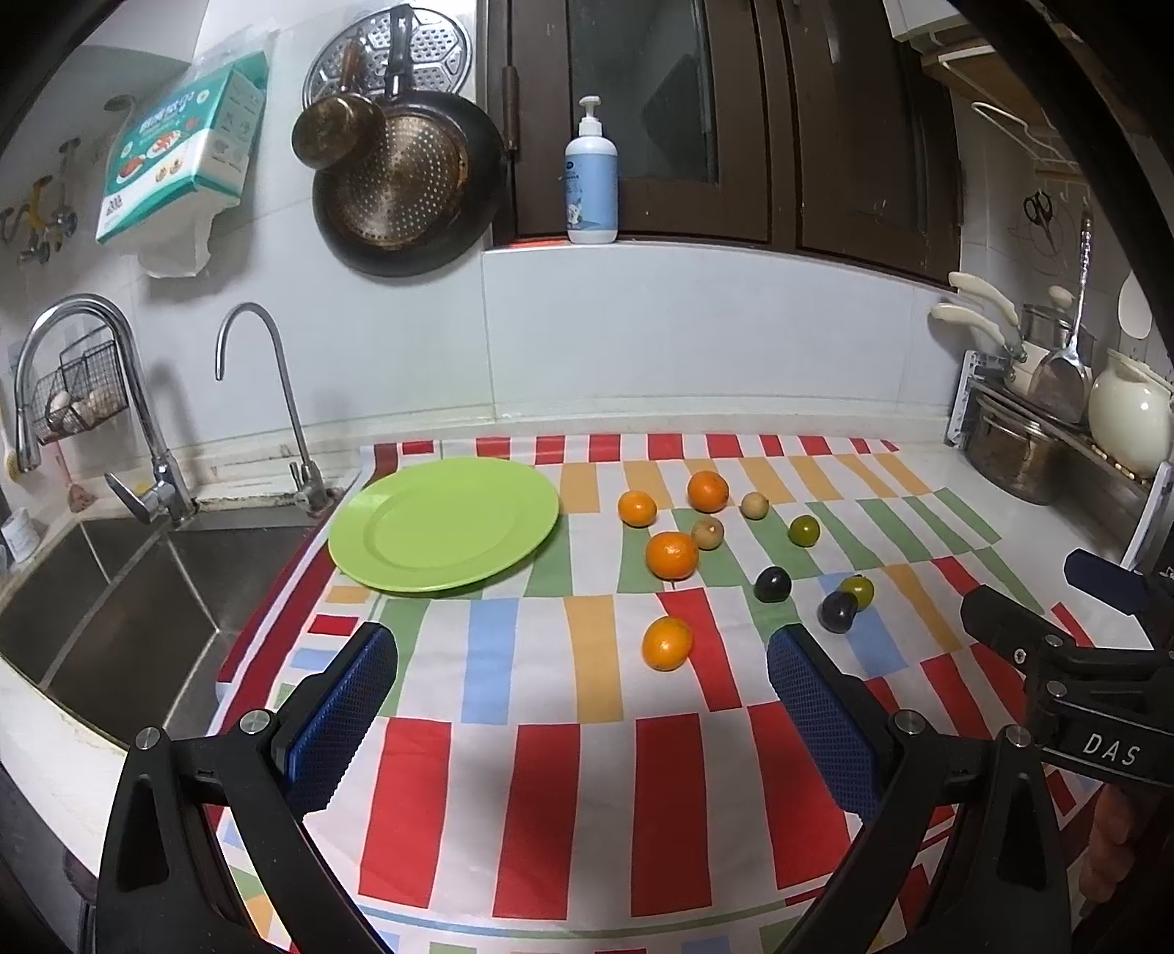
Which half of the picture would contain the dark round fruit at (772, 588), left or right, after a flip that keeps the top and bottom edges where they are?
Answer: left
Which is safer from a crop that removes the bottom part of the photo, the orange fruit at (670, 555) or the bottle at (593, 160)?
Answer: the bottle
If the screen darkens row by row starting at the bottom, which of the bottle at (593, 160) or the orange fruit at (670, 555) goes dark first?
Answer: the orange fruit
